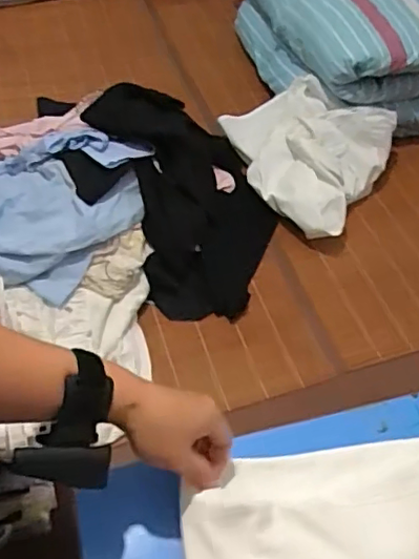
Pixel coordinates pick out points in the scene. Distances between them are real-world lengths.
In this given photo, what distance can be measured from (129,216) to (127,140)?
14.8 centimetres

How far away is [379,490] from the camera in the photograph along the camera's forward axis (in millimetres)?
557

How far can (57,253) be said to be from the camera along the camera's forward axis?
100.0 centimetres

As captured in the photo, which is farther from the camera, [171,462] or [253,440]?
[253,440]

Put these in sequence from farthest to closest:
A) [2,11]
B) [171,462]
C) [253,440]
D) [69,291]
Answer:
[2,11] → [69,291] → [253,440] → [171,462]

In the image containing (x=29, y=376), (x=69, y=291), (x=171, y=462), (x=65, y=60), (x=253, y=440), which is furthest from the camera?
(x=65, y=60)

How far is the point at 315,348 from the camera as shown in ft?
3.514

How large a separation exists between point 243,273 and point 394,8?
72.8 centimetres

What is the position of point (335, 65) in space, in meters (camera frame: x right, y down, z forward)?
(0.265, -0.451, 1.181)

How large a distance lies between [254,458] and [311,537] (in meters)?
0.080

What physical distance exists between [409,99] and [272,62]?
0.359 meters

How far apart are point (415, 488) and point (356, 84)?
897 millimetres

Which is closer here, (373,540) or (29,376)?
(29,376)

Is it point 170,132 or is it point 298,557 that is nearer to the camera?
point 298,557

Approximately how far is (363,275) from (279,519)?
2.312 feet

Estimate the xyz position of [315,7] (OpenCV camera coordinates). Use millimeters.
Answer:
(247, -633, 1288)

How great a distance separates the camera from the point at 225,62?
61.17 inches

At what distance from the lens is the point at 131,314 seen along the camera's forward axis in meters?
1.041

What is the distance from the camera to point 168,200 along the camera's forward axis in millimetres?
1076

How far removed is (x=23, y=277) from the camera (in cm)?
102.5

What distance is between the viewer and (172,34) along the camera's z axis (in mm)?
1618

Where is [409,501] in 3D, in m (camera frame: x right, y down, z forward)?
(0.174, 0.189, 0.548)

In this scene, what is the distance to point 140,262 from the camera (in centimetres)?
105.0
